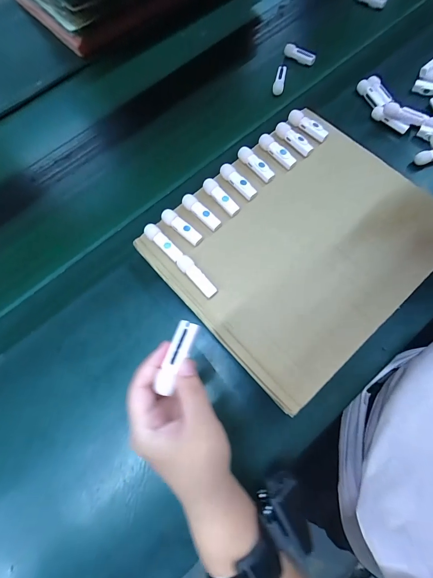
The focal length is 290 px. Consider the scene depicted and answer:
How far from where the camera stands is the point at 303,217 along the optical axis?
39.3 cm

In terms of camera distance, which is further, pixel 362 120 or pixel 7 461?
pixel 362 120

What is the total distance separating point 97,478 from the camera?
358 millimetres

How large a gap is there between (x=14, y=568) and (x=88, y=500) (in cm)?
9.8

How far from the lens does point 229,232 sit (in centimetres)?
38.8

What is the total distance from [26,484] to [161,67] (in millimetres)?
837

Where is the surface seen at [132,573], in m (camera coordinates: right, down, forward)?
(-0.093, 0.316, 0.317)

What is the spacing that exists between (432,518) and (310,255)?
0.28m

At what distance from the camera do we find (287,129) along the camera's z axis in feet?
1.38

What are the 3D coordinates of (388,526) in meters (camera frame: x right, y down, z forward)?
(0.119, 0.165, 0.199)

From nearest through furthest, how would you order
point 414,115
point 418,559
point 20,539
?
point 418,559
point 20,539
point 414,115

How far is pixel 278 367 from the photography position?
336 mm

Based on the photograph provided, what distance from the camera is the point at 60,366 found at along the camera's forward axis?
1.308 feet

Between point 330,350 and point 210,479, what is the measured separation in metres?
0.20

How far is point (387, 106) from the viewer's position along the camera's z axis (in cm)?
45.9

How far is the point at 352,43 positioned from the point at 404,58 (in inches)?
3.91

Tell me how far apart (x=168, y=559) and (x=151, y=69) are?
2.938ft

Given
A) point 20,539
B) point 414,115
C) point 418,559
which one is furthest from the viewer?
point 414,115

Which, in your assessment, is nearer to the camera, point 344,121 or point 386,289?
point 386,289

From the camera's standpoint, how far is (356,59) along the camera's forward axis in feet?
1.75

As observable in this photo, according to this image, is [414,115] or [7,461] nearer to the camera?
[7,461]

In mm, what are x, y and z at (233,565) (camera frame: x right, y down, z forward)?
(13, 215, 222)

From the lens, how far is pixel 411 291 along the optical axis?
34.9cm
